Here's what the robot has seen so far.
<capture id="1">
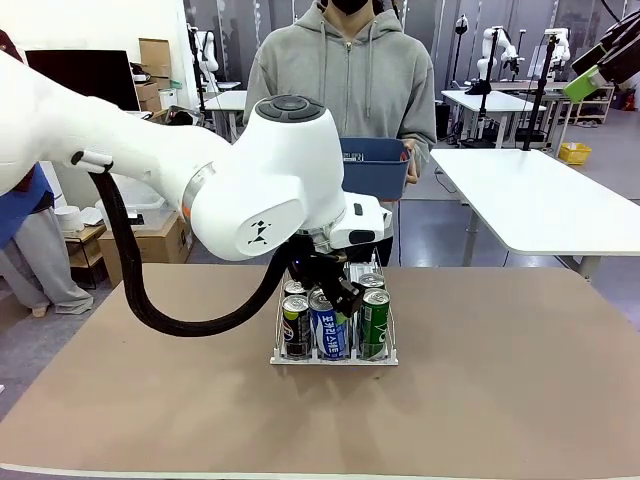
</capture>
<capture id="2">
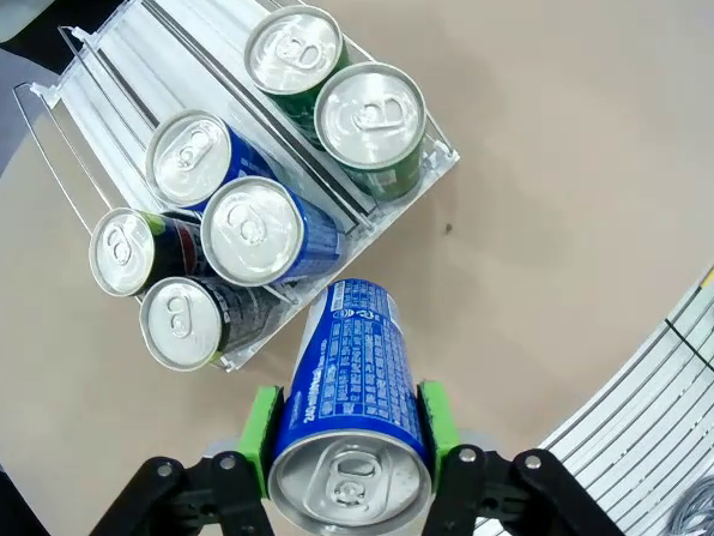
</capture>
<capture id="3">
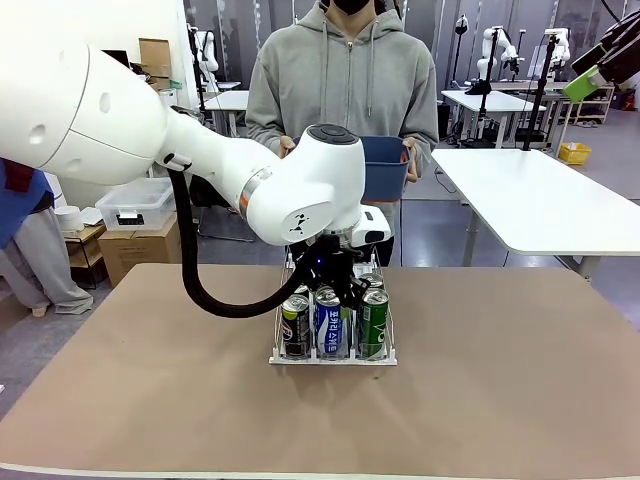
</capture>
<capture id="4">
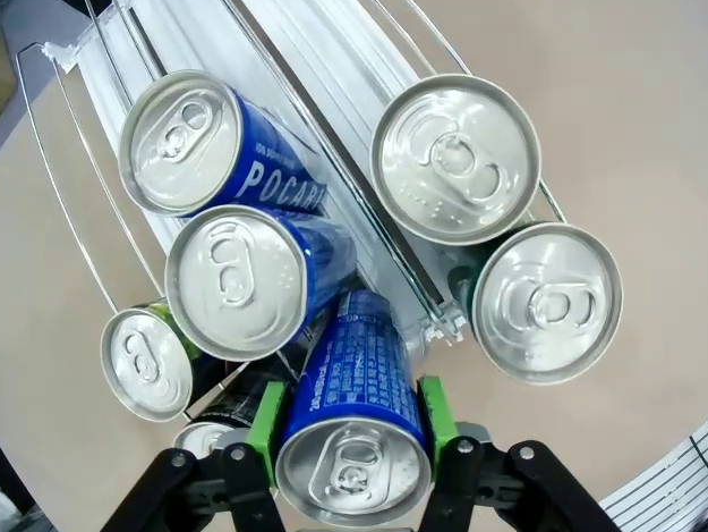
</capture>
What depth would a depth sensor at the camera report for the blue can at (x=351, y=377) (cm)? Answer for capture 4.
12.6 cm
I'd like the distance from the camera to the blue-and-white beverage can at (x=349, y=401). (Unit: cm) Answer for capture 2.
11.9 cm
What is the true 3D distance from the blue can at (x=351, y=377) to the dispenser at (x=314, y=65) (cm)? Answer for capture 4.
21.0 cm
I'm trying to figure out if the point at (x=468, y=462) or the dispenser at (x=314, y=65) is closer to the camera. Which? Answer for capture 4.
the point at (x=468, y=462)
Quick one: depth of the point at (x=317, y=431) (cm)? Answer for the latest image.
10.7 cm
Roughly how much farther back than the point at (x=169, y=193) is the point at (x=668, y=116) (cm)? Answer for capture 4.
9.1 cm
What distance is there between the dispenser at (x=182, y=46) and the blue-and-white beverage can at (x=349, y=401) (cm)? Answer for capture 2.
37.6 cm
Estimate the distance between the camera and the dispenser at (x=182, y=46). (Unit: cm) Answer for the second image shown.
34.9 cm
